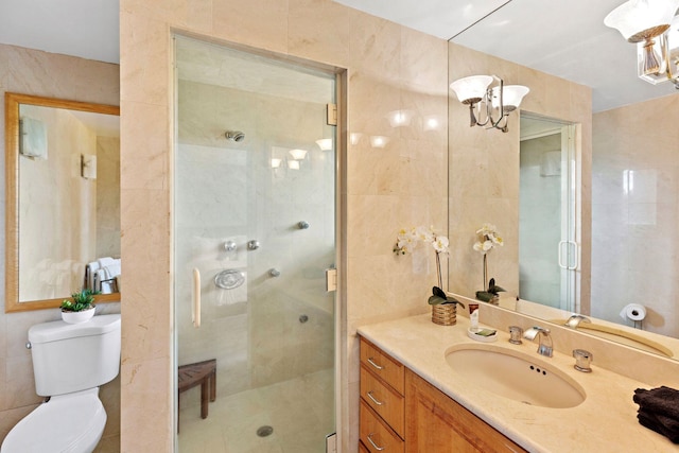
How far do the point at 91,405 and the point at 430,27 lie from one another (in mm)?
2864

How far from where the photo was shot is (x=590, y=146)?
47.8 inches

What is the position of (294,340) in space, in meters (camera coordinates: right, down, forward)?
(-0.24, 0.60, 1.57)

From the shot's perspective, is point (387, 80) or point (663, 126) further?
point (387, 80)

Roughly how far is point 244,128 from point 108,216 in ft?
4.08

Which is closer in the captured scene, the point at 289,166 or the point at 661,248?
the point at 661,248

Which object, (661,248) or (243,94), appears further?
(243,94)

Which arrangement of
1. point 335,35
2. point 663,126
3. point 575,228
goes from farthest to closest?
point 335,35
point 575,228
point 663,126

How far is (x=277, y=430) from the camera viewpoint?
5.05ft

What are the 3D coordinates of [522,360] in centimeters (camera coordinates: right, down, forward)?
(76, 56, 124)

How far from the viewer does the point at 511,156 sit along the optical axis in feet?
5.22

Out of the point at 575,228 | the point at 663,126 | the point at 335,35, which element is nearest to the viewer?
the point at 663,126

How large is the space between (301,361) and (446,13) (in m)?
2.01

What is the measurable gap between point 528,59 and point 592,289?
1.10 meters

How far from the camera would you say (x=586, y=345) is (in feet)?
3.78

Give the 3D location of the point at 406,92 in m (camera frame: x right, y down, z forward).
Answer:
(0.38, -0.76, 1.70)

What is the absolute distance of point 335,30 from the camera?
1.51 meters

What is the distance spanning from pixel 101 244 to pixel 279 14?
1783 millimetres

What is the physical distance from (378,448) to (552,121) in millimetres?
1717

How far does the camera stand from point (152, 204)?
115cm

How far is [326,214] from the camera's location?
1.61m

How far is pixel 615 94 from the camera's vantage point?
3.70 feet

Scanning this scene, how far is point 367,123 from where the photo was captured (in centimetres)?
159
